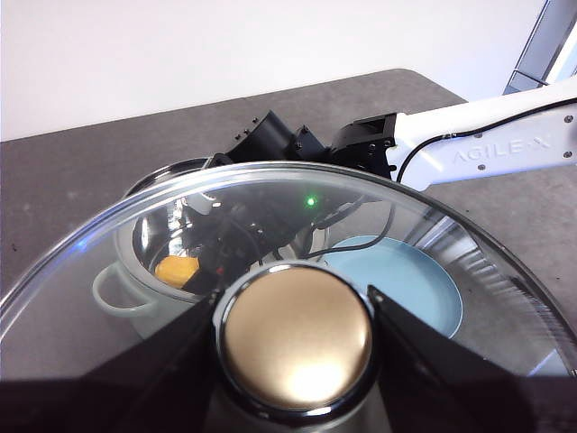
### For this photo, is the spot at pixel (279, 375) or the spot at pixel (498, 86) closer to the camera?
spot at pixel (279, 375)

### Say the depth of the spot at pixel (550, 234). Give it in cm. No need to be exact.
72

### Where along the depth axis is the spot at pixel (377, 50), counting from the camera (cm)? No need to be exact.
112

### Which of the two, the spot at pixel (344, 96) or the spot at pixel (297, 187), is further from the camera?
spot at pixel (344, 96)

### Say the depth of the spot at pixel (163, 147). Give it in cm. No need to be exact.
79

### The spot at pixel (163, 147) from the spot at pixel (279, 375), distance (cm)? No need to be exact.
75

